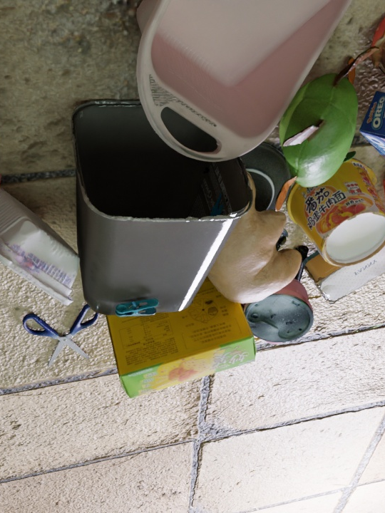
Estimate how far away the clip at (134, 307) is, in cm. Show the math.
Edges: (115, 307), (157, 305)
Real span ≈ 5.4 cm
Span in pixels = √((157 - 115)² + (307 - 305)²) = 42 px
Focal length ≈ 650 px
Distance from the camera = focal length · real span / span in pixels = 650 · 5.4 / 42 = 83.6 cm
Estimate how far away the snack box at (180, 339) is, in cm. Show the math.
Edges: (115, 359), (245, 316)
Real span ≈ 21.6 cm
Span in pixels = √((245 - 115)² + (359 - 316)²) = 137 px
Distance from the camera = focal length · real span / span in pixels = 650 · 21.6 / 137 = 102.5 cm
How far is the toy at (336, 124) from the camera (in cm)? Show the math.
Edges: (379, 49), (289, 183)
Real span ≈ 20.2 cm
Span in pixels = √((379 - 289)² + (183 - 49)²) = 161 px
Distance from the camera = focal length · real span / span in pixels = 650 · 20.2 / 161 = 81.6 cm
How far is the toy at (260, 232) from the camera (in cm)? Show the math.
Edges: (252, 180), (214, 285)
Real span ≈ 16.2 cm
Span in pixels = √((252 - 214)² + (285 - 180)²) = 112 px
Distance from the camera = focal length · real span / span in pixels = 650 · 16.2 / 112 = 94.0 cm
